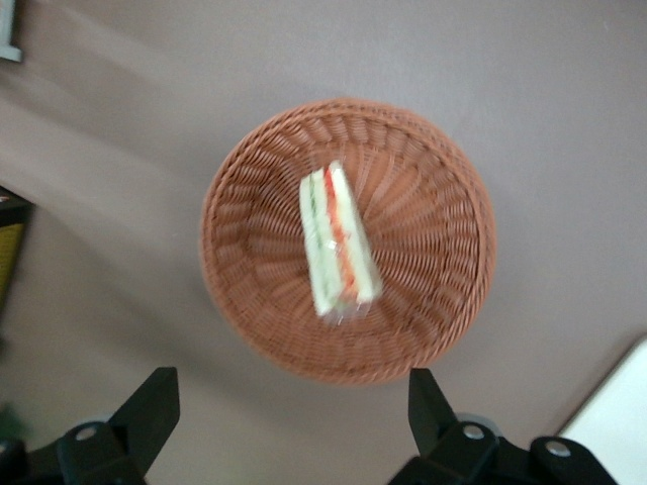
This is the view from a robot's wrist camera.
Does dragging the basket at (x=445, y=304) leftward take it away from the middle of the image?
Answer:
no
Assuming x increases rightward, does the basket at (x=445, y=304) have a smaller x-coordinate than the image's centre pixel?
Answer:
no
